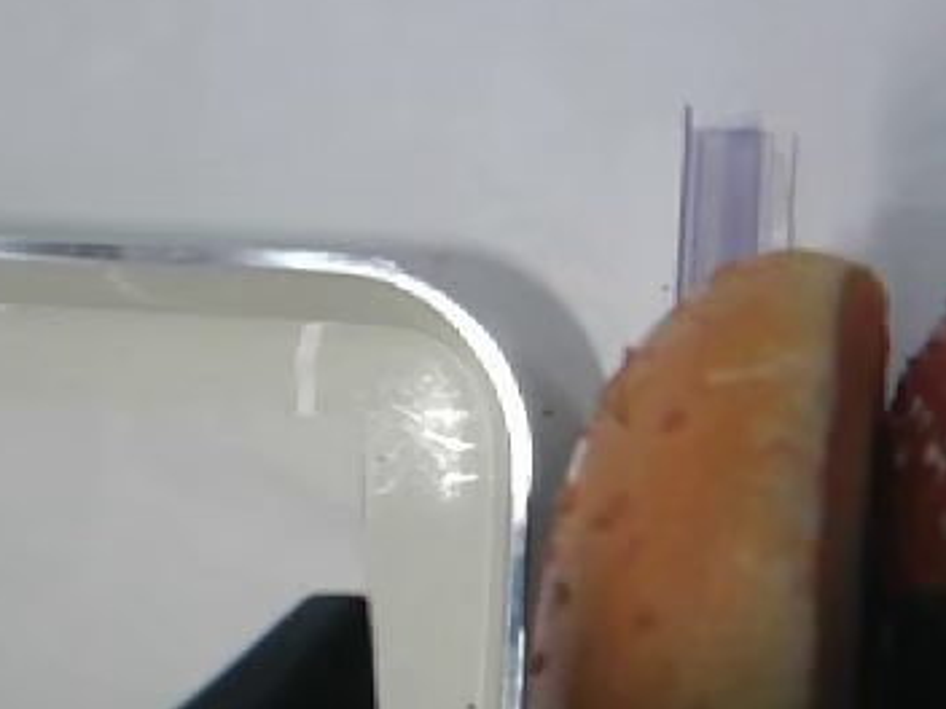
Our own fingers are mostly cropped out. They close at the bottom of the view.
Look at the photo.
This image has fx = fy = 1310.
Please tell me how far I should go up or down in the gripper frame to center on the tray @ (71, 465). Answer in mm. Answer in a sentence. You'd move 21 mm down.
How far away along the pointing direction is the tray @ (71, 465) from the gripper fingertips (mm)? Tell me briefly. 98 mm forward.
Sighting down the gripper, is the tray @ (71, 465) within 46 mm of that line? No
